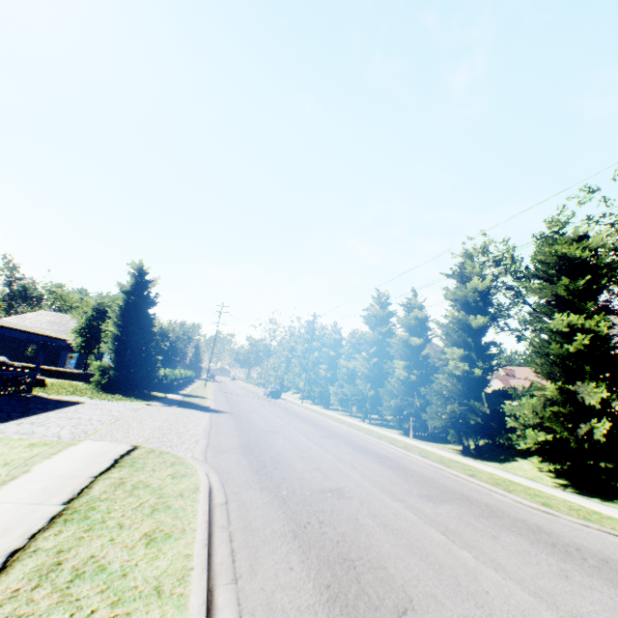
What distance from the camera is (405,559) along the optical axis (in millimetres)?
4801

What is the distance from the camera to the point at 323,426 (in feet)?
65.3

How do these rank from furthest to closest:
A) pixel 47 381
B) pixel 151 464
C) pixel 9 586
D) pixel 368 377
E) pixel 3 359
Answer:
1. pixel 368 377
2. pixel 47 381
3. pixel 3 359
4. pixel 151 464
5. pixel 9 586

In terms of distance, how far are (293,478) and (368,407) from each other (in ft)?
61.0

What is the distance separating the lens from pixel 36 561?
341 cm

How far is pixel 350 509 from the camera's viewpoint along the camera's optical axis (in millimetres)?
6527

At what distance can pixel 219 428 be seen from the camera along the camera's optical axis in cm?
1366

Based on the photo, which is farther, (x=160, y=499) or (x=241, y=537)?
(x=160, y=499)

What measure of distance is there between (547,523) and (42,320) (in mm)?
58948

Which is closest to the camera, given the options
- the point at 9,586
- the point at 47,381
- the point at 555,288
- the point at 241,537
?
the point at 9,586

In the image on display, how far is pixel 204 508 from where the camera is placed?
17.5ft

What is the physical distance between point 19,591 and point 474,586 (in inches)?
213

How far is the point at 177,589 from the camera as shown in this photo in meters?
3.30

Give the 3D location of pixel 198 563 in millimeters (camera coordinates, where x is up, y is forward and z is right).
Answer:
(-3125, 3795, -1358)

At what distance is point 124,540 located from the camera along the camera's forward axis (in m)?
4.05

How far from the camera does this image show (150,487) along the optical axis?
5898mm

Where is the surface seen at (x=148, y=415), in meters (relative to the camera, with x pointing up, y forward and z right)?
(-4.88, 14.12, -7.35)

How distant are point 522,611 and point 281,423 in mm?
15243

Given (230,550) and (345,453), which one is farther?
(345,453)

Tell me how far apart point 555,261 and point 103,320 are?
3374 cm

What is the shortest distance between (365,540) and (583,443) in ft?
34.0

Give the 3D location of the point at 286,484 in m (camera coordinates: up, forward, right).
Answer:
(-4.28, 7.55, -0.55)

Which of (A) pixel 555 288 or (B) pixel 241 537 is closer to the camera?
(B) pixel 241 537
